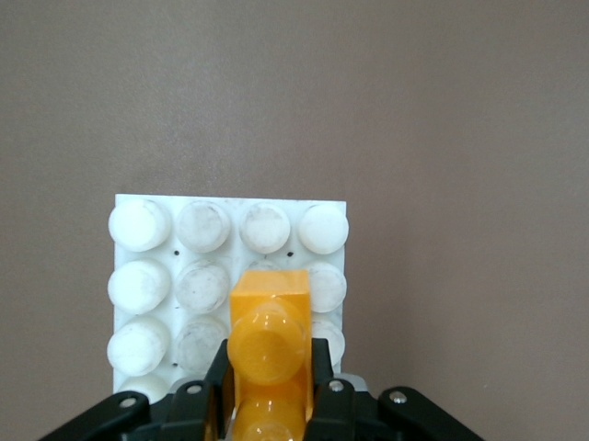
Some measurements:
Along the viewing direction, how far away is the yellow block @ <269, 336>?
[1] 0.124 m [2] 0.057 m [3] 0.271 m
1
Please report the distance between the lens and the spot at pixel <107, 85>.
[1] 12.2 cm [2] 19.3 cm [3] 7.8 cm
2
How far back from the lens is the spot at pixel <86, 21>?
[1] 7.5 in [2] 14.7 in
1
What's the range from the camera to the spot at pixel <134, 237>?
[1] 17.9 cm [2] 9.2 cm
1
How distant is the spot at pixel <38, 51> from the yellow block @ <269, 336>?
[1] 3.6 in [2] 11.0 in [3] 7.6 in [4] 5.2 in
3
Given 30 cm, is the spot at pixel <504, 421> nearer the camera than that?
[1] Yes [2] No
1
